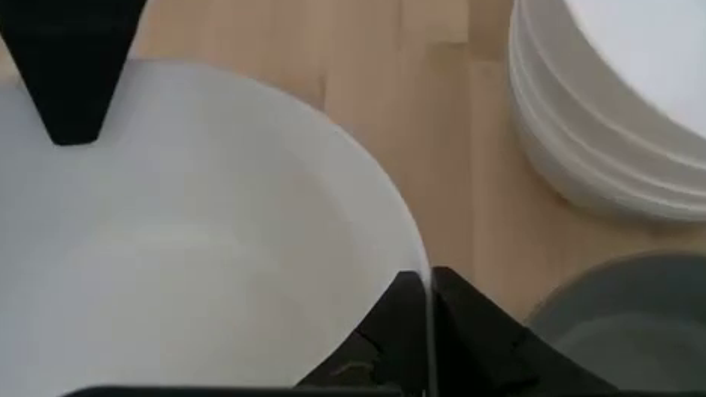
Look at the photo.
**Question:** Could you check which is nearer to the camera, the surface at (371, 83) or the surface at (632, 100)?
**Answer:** The surface at (632, 100) is nearer the lens.

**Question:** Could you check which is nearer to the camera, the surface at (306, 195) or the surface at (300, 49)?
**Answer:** The surface at (306, 195) is nearer the lens.

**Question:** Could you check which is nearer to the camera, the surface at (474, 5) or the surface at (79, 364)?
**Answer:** The surface at (79, 364) is nearer the lens.

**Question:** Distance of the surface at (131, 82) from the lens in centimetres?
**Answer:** Maybe 13.9 cm.

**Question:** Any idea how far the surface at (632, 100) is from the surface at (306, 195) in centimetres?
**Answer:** Just about 11.7 cm.

